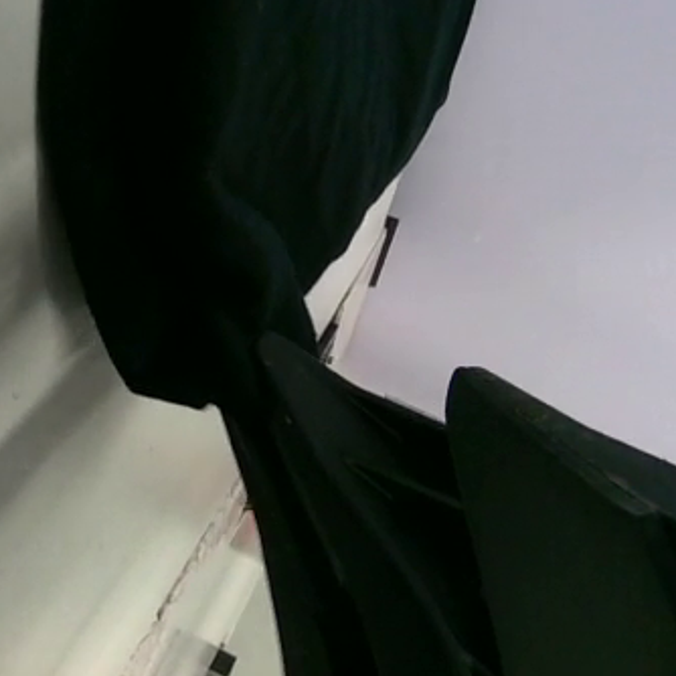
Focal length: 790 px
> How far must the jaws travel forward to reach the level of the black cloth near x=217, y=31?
around 0.040 metres
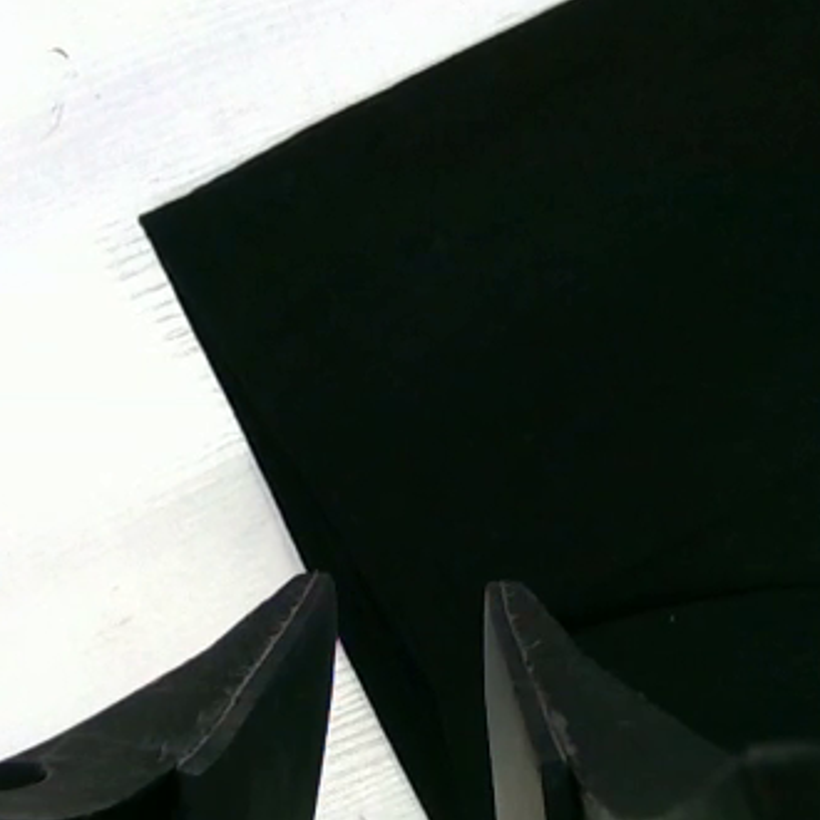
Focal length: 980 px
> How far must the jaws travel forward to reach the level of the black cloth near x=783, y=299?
around 0.146 metres
